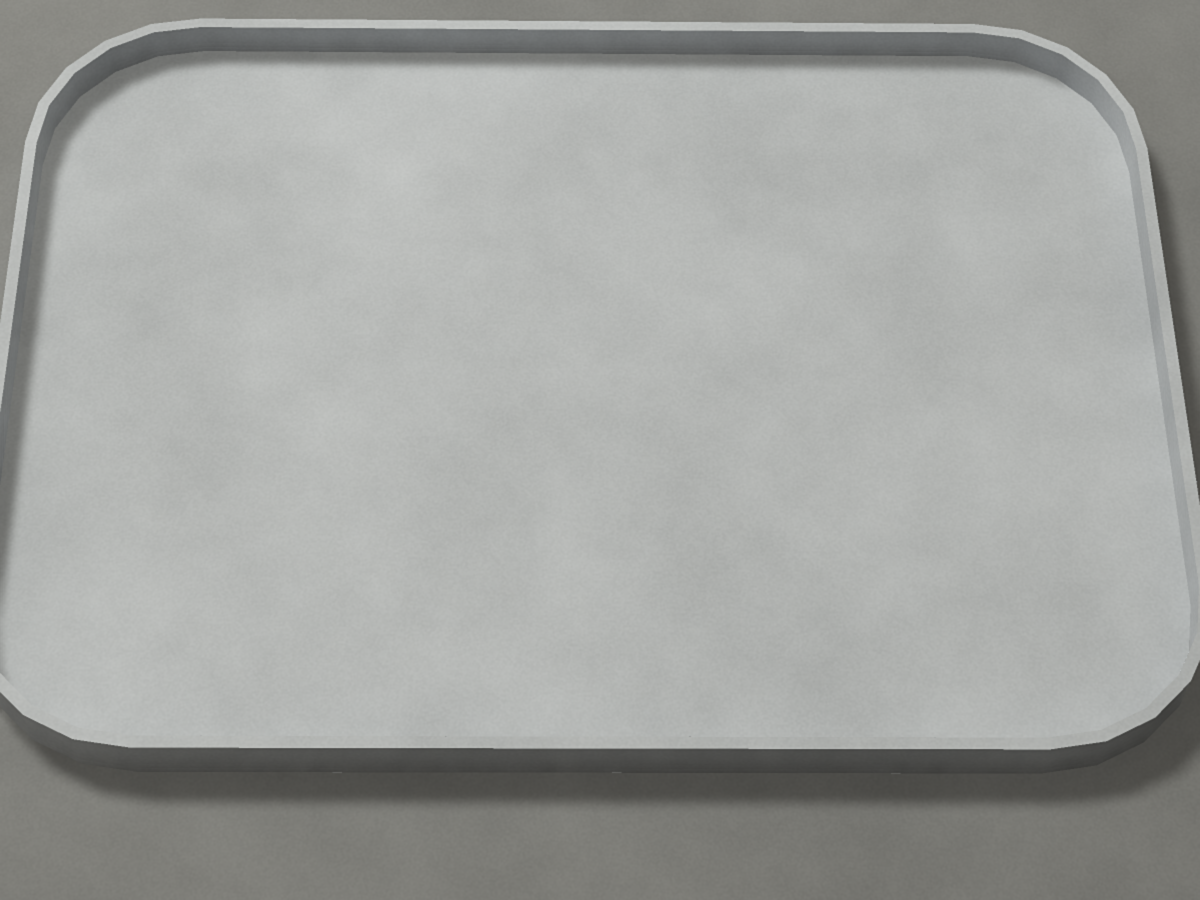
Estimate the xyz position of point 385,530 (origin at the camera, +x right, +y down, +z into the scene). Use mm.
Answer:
(-51, 19, 632)

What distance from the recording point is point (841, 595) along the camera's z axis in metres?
0.625

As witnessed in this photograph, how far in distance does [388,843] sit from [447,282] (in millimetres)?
152

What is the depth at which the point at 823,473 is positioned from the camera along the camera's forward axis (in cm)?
64.2

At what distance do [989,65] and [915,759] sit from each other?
0.687ft

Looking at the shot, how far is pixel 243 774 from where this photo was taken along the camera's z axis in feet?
1.971

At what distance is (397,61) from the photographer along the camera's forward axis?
2.325 ft

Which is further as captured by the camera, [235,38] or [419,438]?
[235,38]

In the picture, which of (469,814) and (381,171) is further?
(381,171)

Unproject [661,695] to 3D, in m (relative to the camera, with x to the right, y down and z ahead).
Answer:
(0.014, 0.056, 0.610)

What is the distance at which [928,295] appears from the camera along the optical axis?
26.42 inches

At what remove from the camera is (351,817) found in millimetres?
596

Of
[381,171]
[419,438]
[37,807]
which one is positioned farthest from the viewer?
[381,171]

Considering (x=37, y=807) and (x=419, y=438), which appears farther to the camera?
(x=419, y=438)

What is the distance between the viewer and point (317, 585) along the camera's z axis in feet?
2.045

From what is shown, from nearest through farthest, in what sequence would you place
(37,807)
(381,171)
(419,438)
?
(37,807) → (419,438) → (381,171)

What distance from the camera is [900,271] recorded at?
2.214 feet

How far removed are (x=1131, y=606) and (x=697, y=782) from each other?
112mm

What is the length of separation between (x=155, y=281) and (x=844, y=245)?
175 millimetres

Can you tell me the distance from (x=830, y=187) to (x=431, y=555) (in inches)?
5.87

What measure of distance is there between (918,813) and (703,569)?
0.253 feet

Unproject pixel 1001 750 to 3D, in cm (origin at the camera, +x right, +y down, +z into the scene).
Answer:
(9.0, 6.7, 59.4)

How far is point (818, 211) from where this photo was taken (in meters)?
0.684
